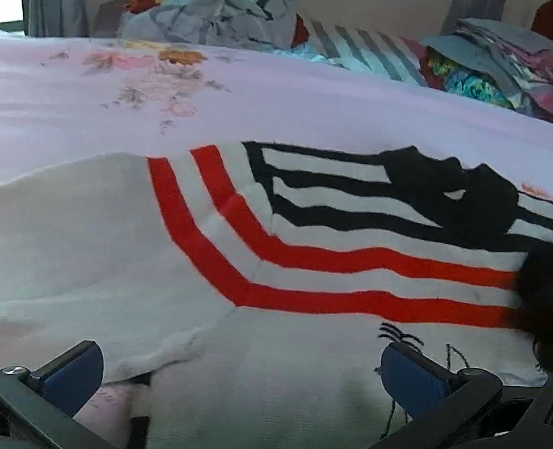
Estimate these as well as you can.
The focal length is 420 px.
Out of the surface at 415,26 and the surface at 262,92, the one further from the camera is the surface at 415,26.
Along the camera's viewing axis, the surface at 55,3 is 137.5 cm out.
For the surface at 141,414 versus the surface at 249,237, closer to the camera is the surface at 141,414.
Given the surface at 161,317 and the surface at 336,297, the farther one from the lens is the surface at 336,297.
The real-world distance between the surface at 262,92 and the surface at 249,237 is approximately 22.0 cm.
